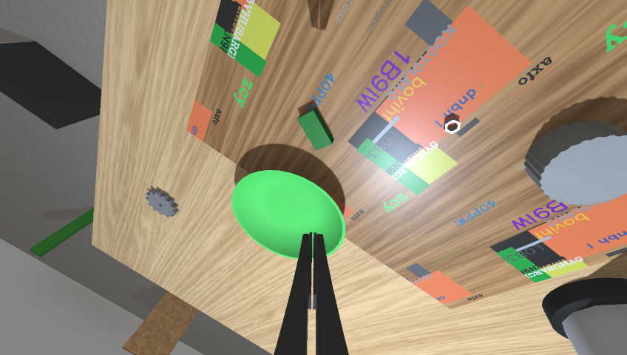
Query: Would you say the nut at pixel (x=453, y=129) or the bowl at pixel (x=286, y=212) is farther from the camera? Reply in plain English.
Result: Comparing the nut at pixel (x=453, y=129) with the bowl at pixel (x=286, y=212), the object at greater depth is the bowl.
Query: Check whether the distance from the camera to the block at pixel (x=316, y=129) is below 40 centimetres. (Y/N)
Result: Y
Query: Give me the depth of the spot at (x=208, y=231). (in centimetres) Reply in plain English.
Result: The range from the camera to the spot at (x=208, y=231) is 34.6 centimetres.
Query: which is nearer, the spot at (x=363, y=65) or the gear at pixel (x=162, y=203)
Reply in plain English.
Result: Of the spot at (x=363, y=65) and the gear at pixel (x=162, y=203), the one in front from the camera's view is the spot at (x=363, y=65).
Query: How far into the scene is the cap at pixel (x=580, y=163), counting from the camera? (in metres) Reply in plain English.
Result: The distance between the lens and the cap at pixel (x=580, y=163) is 0.146 metres.
